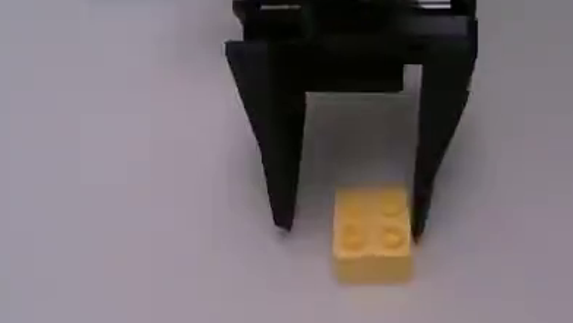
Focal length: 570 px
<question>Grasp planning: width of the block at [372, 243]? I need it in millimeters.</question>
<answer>31 mm</answer>
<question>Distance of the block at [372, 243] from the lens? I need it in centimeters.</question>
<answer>23.2 cm</answer>
